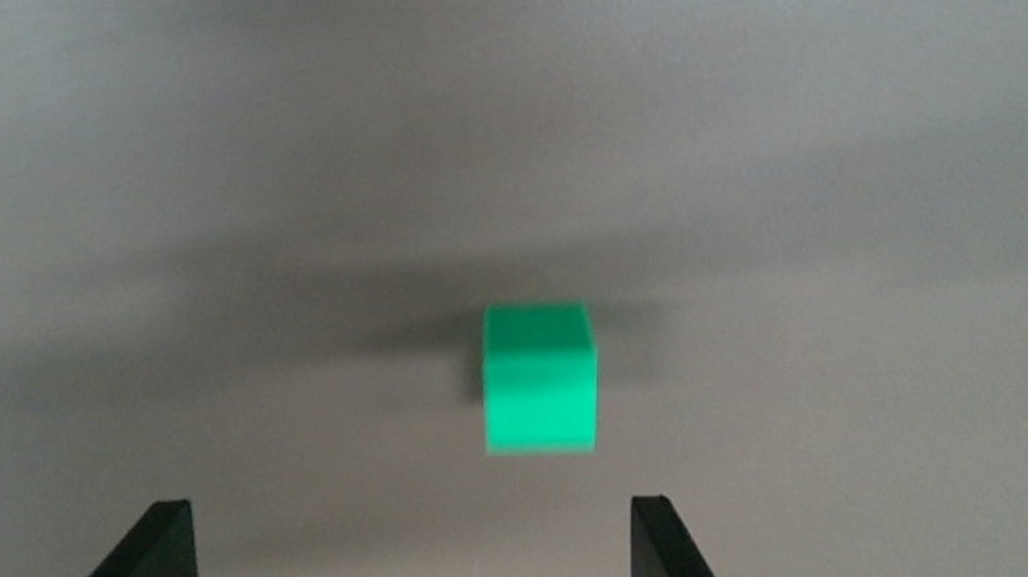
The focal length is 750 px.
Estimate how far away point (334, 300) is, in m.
0.27
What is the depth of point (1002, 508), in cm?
29.1
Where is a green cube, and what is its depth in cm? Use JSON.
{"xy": [541, 361], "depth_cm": 23.2}
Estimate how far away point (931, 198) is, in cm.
24.6
